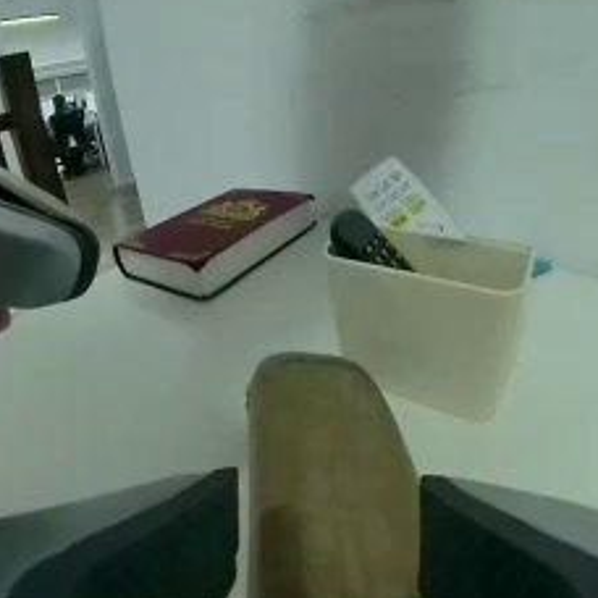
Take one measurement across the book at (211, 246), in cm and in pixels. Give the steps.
Actual span ≈ 23.2 cm
Edge pixels: (140, 282), (312, 196)
Span in the image = √((312 - 140)² + (282 - 196)²) = 192 px
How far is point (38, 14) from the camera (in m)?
2.851
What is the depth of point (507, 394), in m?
0.258
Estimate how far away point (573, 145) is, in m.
0.332
